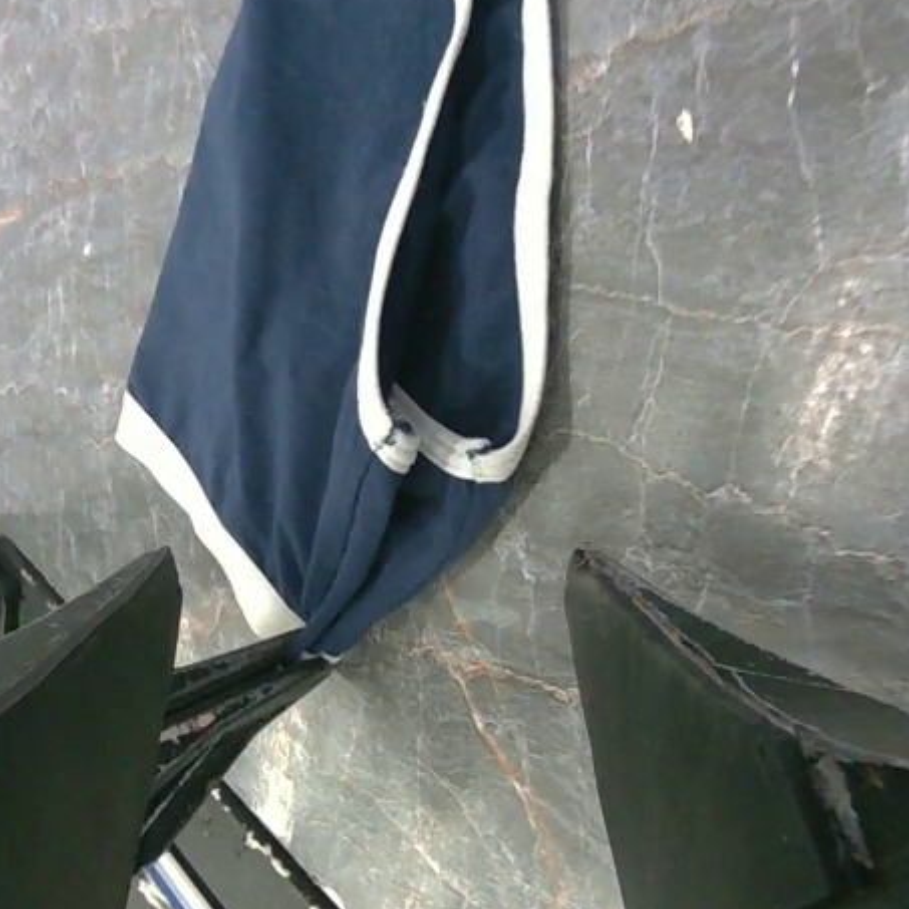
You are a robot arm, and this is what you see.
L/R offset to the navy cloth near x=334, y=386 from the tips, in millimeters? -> Estimate: 11 mm to the left.
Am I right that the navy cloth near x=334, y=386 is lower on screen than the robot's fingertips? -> No.
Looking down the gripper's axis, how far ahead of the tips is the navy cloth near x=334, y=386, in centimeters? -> The navy cloth near x=334, y=386: 8.0 cm.
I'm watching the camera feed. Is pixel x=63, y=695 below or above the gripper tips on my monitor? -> Pixel x=63, y=695 appears below the gripper tips in the camera image.
